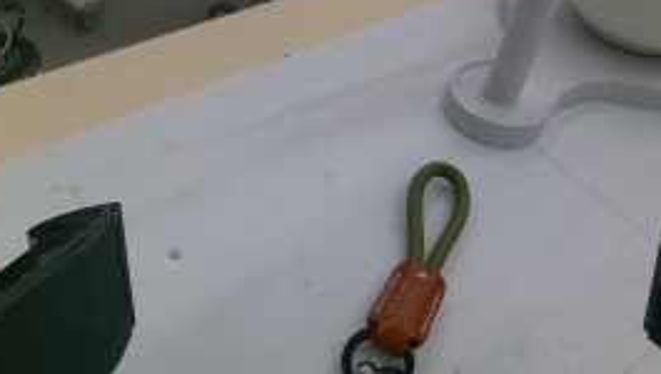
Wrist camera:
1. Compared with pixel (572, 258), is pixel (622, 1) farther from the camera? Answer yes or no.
yes
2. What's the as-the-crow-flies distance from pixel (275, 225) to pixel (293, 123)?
approx 7 cm
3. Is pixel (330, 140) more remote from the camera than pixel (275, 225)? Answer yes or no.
yes
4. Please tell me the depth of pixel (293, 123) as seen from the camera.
29 cm or so.
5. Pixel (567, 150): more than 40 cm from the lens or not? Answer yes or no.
no
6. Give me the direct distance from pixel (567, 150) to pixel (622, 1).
My estimate is 9 cm.
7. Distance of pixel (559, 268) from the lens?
Close to 25 cm.
